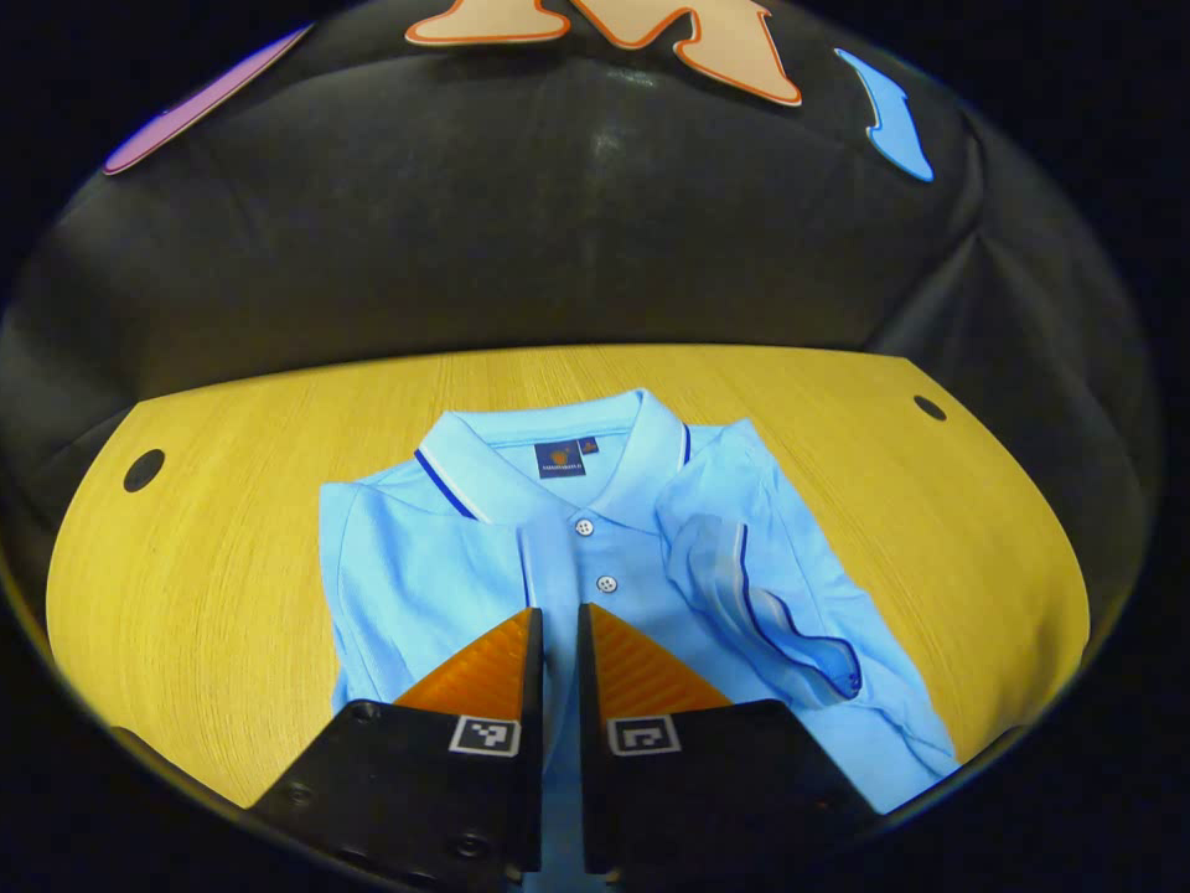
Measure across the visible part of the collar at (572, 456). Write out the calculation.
Actual span ≈ 16.1 cm
Opposite edges: (418, 448), (684, 462)
Span in the image = √((684 - 418)² + (462 - 448)²) = 266 px
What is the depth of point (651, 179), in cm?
22.2
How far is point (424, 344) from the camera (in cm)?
31.3
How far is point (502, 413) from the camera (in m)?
0.26
